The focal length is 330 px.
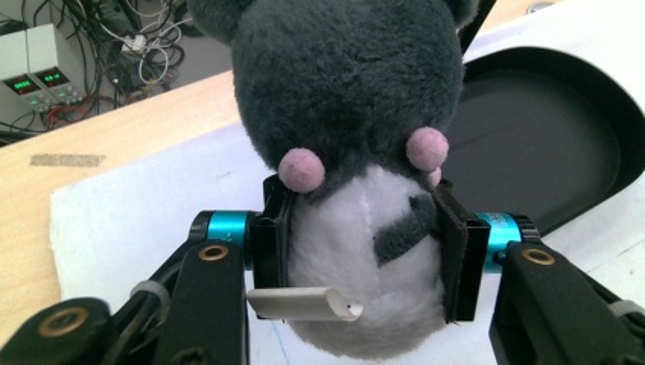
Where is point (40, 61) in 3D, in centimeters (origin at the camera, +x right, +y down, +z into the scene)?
(-87.4, -37.5, 101.5)

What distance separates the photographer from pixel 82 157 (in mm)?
307

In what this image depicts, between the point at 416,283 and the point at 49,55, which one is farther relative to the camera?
the point at 49,55

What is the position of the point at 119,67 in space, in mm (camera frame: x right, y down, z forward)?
(-735, -416, 1184)

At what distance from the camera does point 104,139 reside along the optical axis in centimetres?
31.6

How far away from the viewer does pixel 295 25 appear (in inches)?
2.30

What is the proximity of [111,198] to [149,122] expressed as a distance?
0.091 metres

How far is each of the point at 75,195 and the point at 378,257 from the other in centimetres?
29.5

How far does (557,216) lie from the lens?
26.3cm

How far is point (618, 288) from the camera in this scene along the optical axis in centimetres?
24.1

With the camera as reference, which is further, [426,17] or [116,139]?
[116,139]

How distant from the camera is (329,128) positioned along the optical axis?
6.1 centimetres

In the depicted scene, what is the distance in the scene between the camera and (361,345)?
0.075 meters

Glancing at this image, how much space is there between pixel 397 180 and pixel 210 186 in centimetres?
23.6

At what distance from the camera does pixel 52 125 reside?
109.3cm

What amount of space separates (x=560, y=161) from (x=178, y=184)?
1.079 feet

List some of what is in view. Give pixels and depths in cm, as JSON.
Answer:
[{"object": "curled white tag", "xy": [303, 303], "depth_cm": 6.7}]
